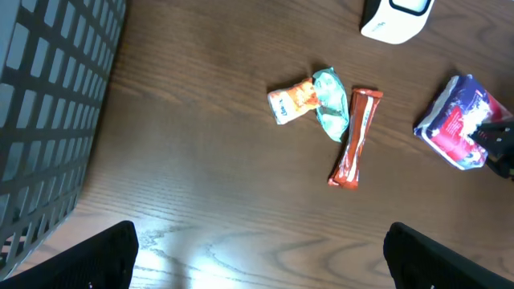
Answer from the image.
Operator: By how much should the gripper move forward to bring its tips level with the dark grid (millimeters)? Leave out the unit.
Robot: 122
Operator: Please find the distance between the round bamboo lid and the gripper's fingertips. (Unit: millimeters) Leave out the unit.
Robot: not found
